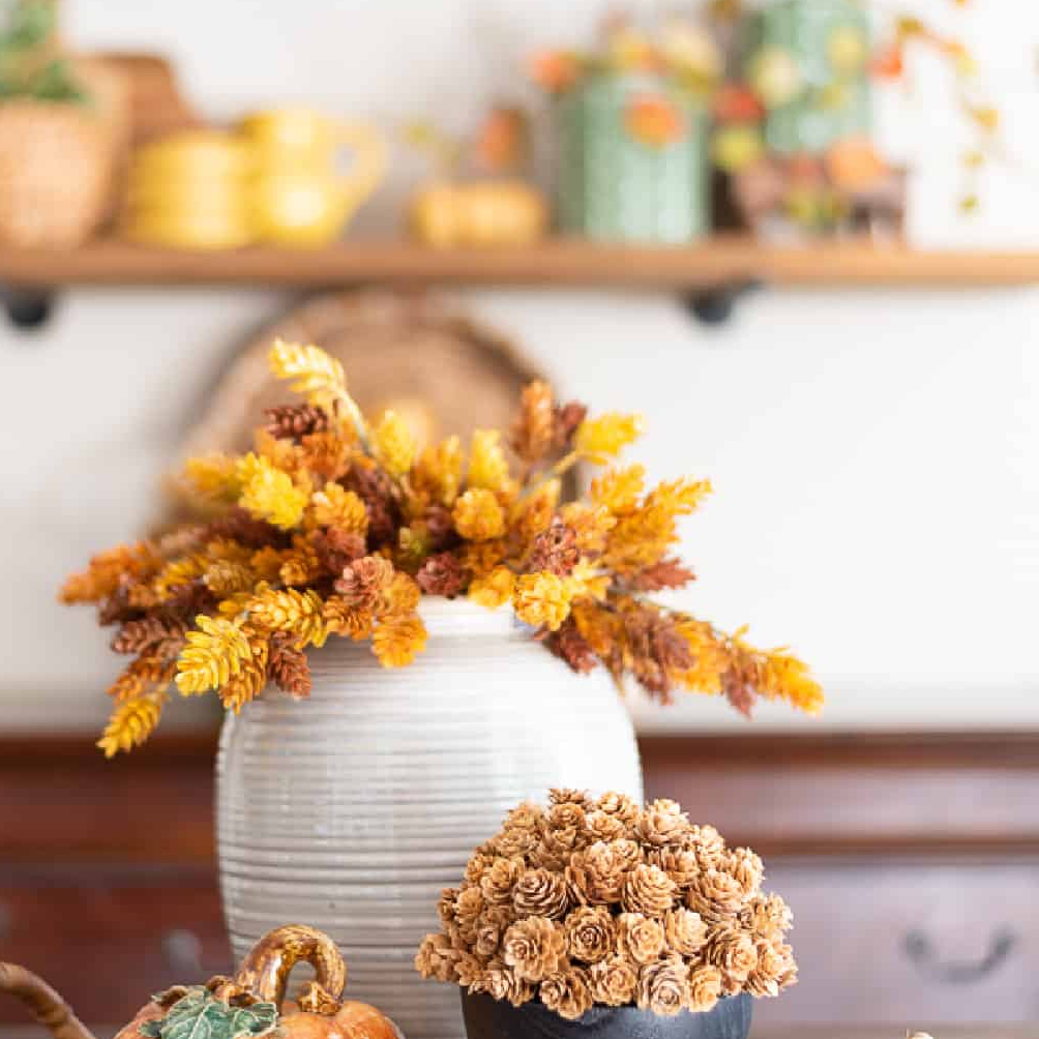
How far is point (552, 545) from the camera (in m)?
0.88
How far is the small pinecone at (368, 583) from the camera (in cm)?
87.4
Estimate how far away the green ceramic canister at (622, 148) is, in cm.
253.3
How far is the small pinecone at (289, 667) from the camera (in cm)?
88.8
